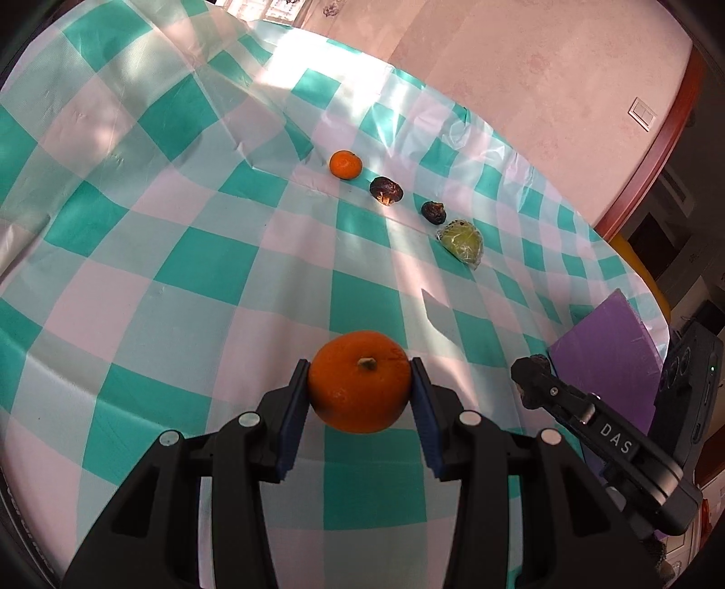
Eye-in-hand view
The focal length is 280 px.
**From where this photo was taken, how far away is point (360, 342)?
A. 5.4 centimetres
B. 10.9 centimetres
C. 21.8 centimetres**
B

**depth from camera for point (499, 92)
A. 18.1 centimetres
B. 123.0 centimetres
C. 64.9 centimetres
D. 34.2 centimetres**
C

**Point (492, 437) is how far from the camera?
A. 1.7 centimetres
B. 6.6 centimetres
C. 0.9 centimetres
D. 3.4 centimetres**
B

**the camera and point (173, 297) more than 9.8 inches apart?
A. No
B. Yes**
A

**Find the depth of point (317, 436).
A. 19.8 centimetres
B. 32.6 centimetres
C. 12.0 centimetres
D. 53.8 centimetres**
C

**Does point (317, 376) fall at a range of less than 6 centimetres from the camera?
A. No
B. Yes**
A

